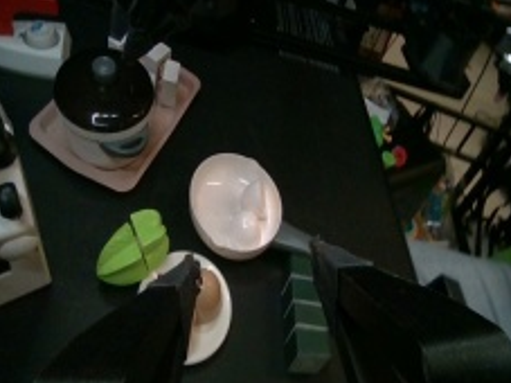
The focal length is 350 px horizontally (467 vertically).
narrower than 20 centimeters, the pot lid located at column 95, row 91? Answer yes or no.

Yes.

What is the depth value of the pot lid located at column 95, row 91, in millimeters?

379 millimeters.

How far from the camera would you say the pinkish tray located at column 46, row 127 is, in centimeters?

42.3 centimeters.

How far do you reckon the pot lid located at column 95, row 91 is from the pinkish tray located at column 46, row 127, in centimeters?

9.3 centimeters.

